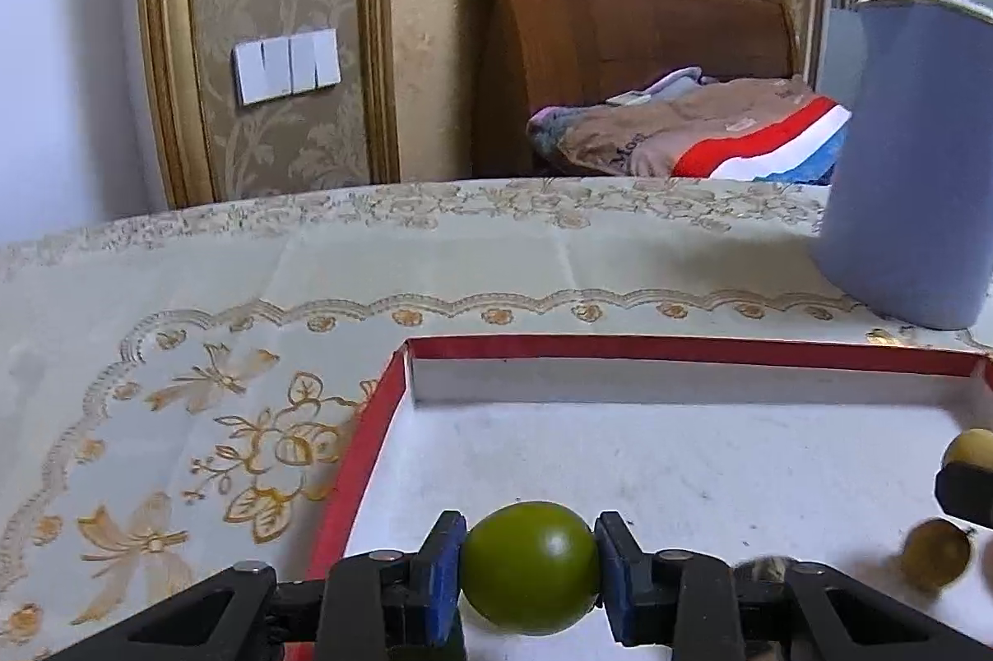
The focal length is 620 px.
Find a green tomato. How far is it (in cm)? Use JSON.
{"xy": [528, 571], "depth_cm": 12.8}
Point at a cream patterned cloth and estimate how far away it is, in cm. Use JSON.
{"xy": [117, 412], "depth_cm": 28.1}
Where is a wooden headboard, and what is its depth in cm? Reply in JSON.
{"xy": [592, 18], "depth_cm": 118.1}
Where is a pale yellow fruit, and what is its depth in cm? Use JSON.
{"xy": [976, 446], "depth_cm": 17.9}
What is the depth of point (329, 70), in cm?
82.9
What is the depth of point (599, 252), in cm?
43.6
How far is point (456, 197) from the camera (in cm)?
52.5
